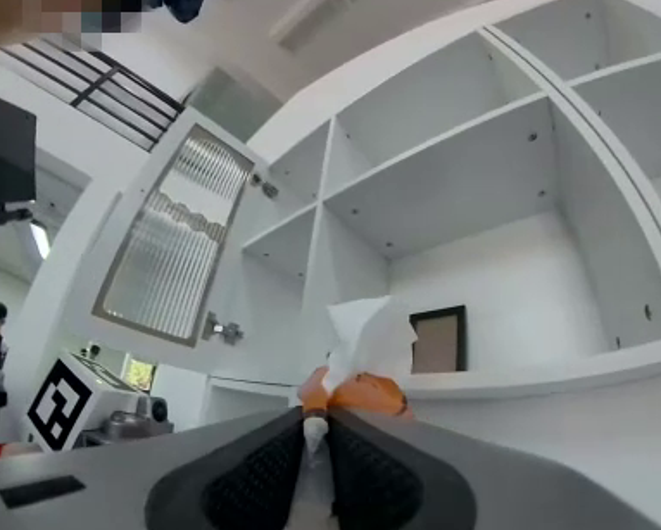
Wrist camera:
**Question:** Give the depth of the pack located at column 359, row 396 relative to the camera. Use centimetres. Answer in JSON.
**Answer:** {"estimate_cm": 10.7}

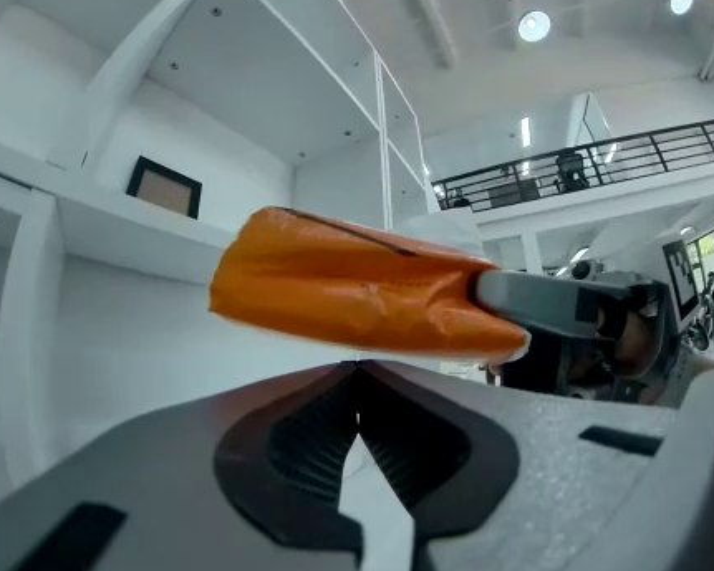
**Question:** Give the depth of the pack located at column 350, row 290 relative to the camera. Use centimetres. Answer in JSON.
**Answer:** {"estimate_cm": 11.2}

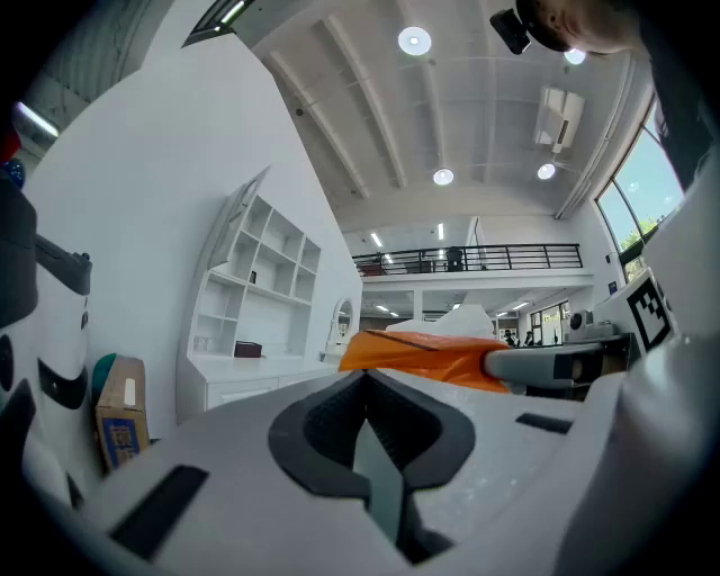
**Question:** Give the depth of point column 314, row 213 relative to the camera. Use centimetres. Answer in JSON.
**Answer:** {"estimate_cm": 206.9}

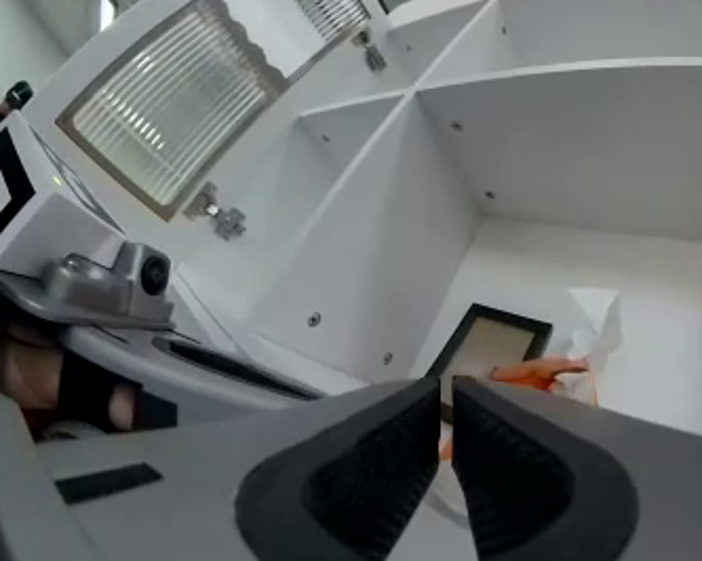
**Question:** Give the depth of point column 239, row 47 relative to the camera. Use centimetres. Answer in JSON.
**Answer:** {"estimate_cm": 44.4}

